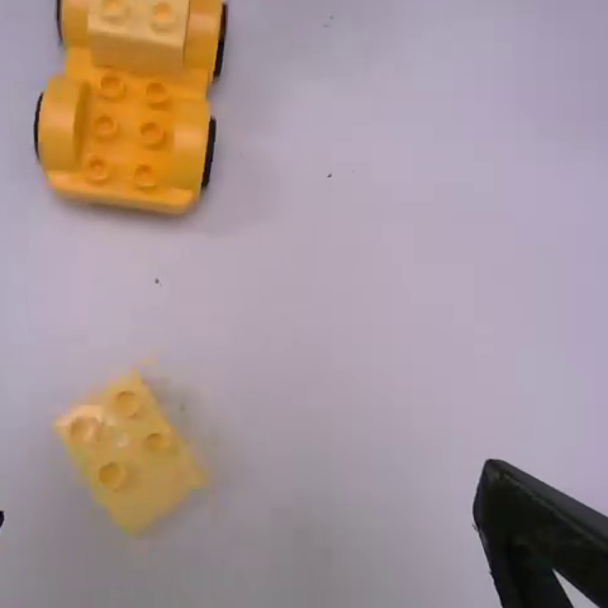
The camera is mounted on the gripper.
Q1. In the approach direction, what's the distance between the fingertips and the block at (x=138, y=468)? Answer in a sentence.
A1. The forward offset of the block at (x=138, y=468) from the gripper's fingertips along the gripper's pointing direction is 5.1 cm.

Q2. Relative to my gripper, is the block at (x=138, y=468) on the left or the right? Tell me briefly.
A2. The block at (x=138, y=468) is positioned to the gripper's left.

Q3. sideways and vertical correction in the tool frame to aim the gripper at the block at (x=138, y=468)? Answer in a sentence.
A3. Move the gripper 3.1 cm to the left and 4.2 cm down.

